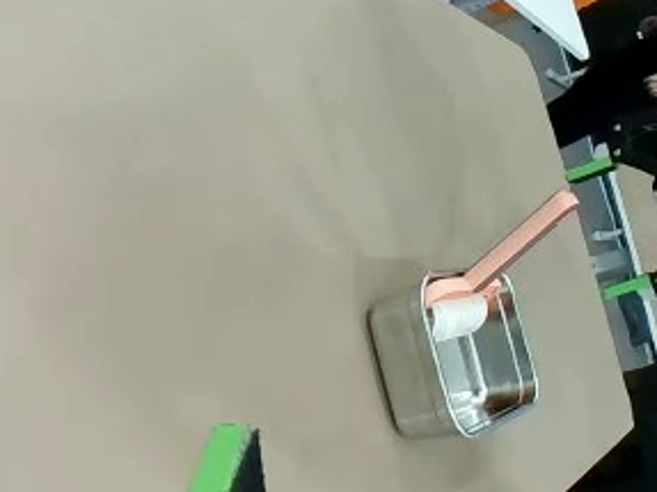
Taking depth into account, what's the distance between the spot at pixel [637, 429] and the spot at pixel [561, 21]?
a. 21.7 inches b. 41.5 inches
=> b
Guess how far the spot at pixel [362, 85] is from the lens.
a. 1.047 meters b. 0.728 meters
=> b
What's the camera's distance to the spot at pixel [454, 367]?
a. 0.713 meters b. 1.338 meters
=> a
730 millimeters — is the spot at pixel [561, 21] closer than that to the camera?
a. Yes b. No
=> b
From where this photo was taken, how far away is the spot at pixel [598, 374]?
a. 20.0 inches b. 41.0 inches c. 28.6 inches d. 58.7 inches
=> b
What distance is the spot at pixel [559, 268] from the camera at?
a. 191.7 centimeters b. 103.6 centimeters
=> b
